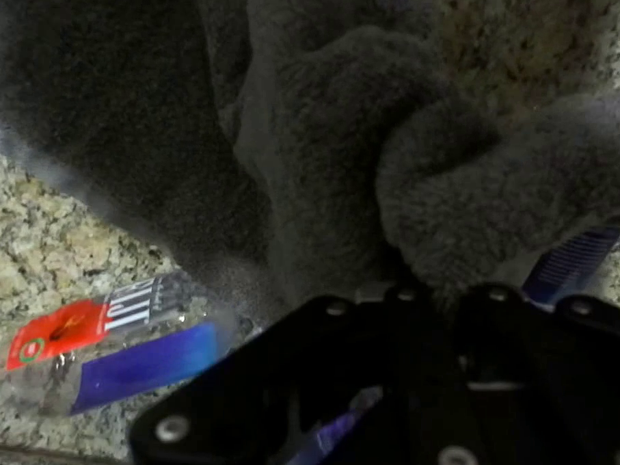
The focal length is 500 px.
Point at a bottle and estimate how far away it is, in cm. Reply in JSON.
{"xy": [158, 354], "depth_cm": 35.0}
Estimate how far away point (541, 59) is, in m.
0.313
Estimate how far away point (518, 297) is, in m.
0.128
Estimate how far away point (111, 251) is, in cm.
33.9
